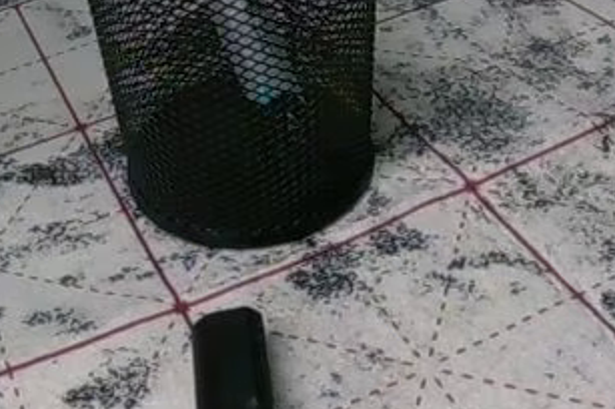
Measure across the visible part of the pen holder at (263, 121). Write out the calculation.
Real size ≈ 7.8 cm
Edges: (88, 5), (376, 28)
Size in the image = √((376 - 88)² + (28 - 5)²) = 289 px
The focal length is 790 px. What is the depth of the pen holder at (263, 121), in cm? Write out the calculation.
Distance = focal length × real size / size in the image = 790 × 7.8 / 289 = 21.3 cm
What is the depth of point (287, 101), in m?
0.209
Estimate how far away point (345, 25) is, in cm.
20.4
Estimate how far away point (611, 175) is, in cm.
24.8
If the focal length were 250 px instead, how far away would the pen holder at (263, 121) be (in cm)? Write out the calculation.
Distance = focal length × real size / size in the image = 250 × 7.8 / 289 = 6.7 cm
